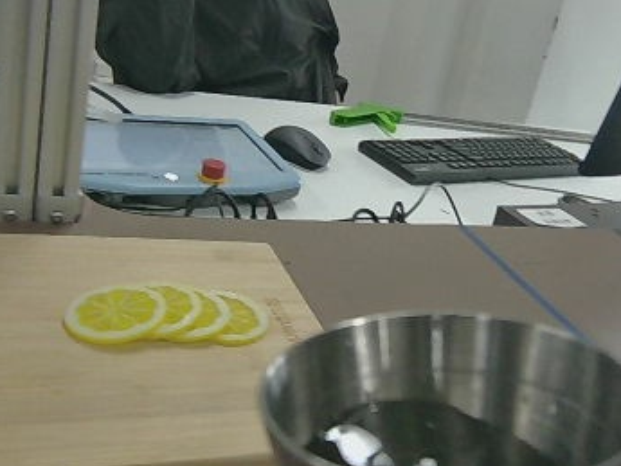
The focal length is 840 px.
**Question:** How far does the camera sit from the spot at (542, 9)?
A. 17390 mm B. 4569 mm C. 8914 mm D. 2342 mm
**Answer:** D.

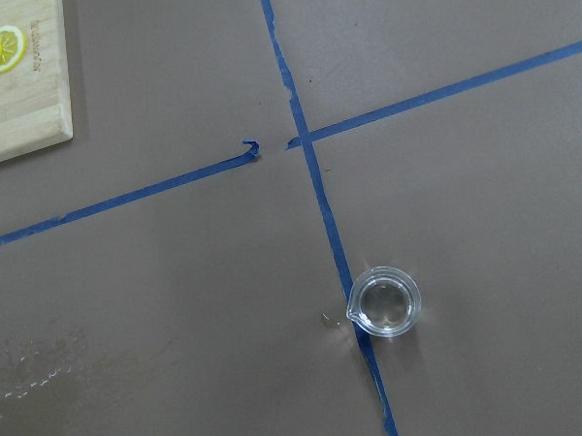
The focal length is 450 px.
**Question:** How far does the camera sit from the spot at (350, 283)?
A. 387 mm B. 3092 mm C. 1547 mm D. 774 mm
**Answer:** A.

